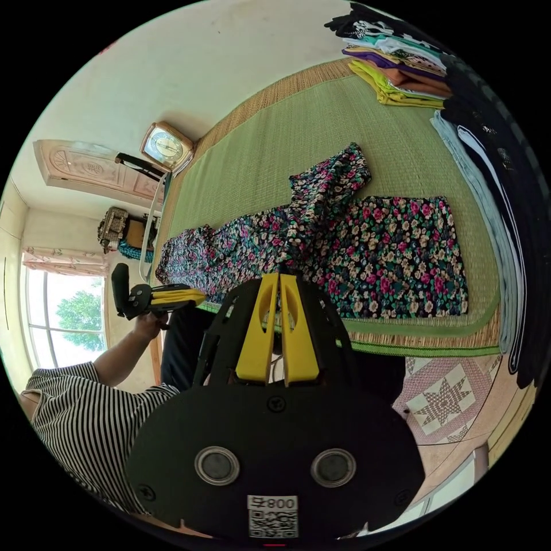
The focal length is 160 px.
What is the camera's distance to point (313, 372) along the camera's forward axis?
0.200 ft

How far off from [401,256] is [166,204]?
44.95 inches

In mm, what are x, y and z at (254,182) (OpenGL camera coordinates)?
(-54, 232, -336)

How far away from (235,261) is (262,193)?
159mm

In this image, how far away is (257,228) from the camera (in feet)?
1.014

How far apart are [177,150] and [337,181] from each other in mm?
1008

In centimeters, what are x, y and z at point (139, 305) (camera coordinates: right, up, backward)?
(-26.5, -4.3, -24.2)

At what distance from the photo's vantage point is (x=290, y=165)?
280 millimetres

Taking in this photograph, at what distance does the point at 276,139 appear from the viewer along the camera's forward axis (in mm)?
311

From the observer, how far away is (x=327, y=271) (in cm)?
21.7

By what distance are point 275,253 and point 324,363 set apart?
23.9cm

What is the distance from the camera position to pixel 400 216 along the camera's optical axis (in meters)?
0.163

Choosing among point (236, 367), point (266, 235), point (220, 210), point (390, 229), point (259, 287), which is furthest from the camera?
point (220, 210)

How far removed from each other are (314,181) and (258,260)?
0.561 feet

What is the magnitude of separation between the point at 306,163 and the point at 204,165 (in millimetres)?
532

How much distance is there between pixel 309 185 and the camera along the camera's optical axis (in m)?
0.233

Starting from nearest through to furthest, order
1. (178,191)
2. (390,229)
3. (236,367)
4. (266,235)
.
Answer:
(236,367) → (390,229) → (266,235) → (178,191)

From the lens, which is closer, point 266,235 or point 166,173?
point 266,235

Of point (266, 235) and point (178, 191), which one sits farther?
point (178, 191)

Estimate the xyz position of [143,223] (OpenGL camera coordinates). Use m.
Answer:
(-1.711, 0.750, -1.566)

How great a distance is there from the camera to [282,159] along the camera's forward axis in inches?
11.60

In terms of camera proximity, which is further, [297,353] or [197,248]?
[197,248]

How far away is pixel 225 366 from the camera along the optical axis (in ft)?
0.199
